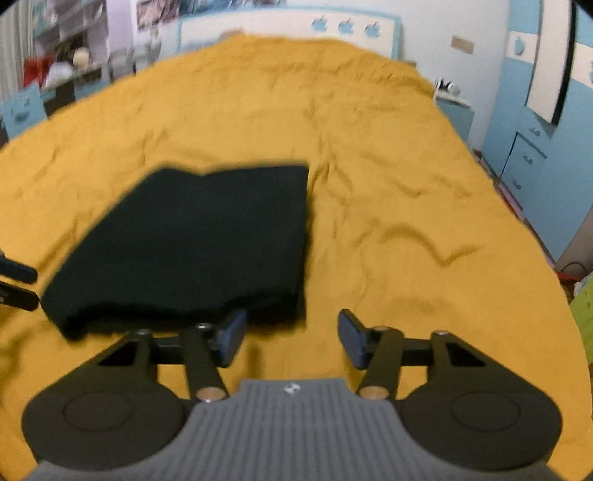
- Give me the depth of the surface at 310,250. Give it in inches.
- Approximately 9.7 in
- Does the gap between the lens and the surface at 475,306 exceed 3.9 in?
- Yes
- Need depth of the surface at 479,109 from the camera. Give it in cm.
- Approximately 147.9 cm
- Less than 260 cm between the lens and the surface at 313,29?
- Yes
